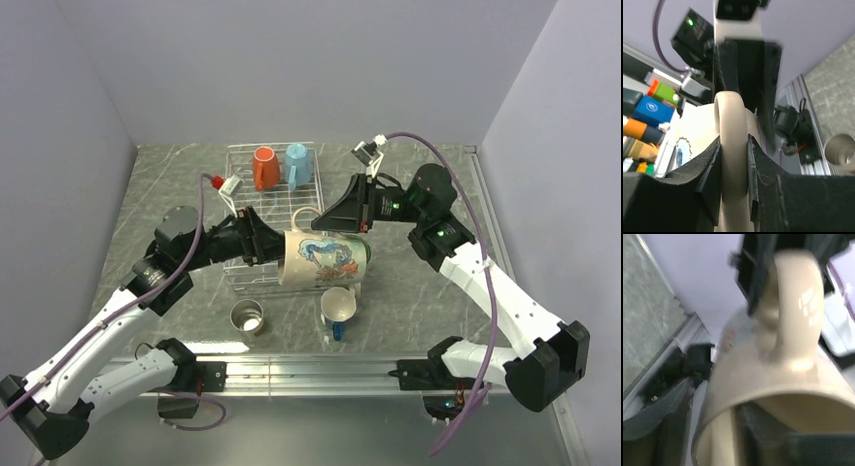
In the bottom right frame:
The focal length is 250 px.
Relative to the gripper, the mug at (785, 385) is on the right.
